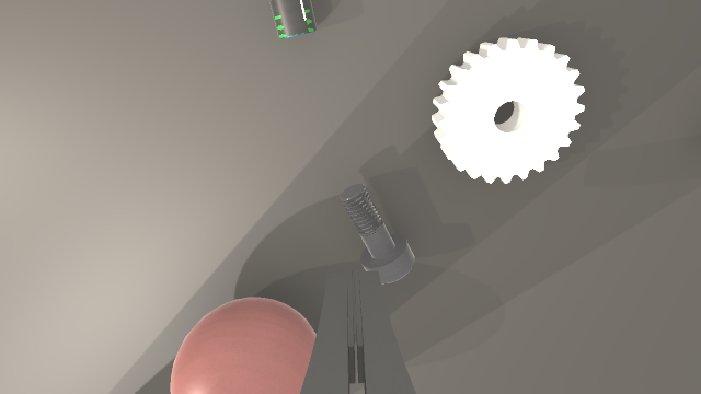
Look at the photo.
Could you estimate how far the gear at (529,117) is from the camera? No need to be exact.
15 centimetres or so.
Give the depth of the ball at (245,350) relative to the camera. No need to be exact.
15 centimetres or so.
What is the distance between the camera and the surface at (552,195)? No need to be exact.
About 18 centimetres.
